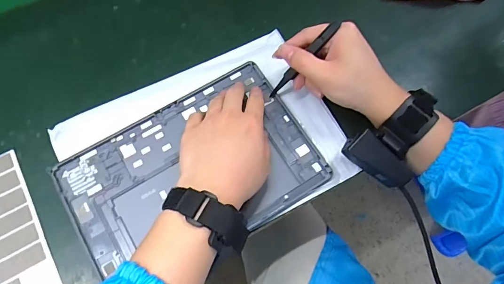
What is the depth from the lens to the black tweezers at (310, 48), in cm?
38.4
